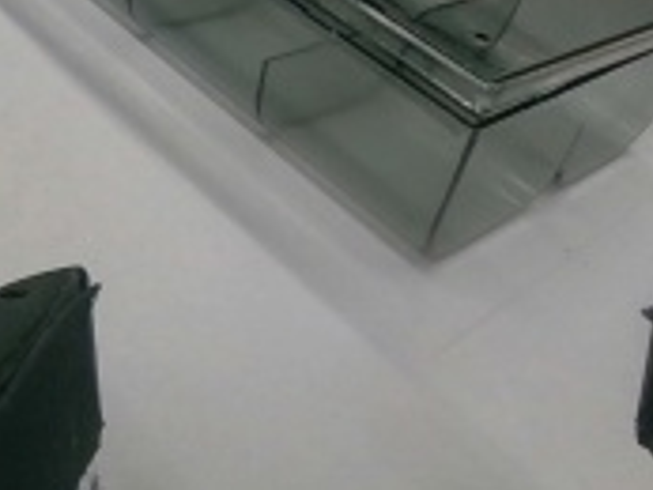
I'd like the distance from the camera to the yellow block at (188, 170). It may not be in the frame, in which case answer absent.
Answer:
absent
Need depth of the box at (364, 16) from the camera. It may not be in the frame, in which case answer absent.
Answer:
18.5 cm
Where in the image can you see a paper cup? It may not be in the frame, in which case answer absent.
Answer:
absent
